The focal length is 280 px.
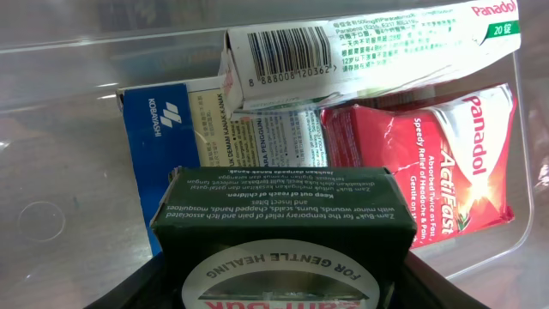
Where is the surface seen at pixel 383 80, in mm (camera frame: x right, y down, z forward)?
(39, -27, 101)

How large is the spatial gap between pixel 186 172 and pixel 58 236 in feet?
0.369

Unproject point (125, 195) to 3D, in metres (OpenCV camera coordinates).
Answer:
(-0.082, 0.022, 0.150)

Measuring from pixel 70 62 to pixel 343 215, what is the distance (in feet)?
0.509

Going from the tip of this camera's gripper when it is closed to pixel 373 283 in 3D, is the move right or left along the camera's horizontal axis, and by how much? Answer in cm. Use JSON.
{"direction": "right", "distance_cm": 2.6}

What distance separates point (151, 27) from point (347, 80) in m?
0.116

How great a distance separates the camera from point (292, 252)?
6.7 centimetres

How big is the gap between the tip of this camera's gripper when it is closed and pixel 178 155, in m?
0.063

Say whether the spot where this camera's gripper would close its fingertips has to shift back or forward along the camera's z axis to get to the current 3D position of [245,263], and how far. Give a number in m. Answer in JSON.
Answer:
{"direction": "back", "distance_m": 0.027}

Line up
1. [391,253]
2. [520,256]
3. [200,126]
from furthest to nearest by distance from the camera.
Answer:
[520,256], [200,126], [391,253]

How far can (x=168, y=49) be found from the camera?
0.502 feet

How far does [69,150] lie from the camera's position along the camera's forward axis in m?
0.142

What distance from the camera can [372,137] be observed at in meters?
0.115

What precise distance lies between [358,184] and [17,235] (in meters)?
0.166

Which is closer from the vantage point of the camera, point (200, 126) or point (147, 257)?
point (200, 126)

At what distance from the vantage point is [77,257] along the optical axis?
145mm

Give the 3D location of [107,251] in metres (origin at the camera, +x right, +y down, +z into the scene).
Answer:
(-0.091, 0.052, 0.149)

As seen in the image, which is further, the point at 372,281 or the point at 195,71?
the point at 195,71

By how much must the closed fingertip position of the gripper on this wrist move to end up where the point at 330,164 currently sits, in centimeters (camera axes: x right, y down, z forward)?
(2.8, -2.9, 4.3)

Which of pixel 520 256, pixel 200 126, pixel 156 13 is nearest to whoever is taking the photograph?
pixel 200 126

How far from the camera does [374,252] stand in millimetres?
66

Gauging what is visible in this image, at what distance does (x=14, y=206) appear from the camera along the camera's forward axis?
5.37 inches

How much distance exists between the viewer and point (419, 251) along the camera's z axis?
0.663 feet

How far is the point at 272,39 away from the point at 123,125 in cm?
10.4

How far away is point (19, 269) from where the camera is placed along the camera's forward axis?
0.138 meters

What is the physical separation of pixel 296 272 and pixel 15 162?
0.151 meters

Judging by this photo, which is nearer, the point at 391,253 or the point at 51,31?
the point at 391,253
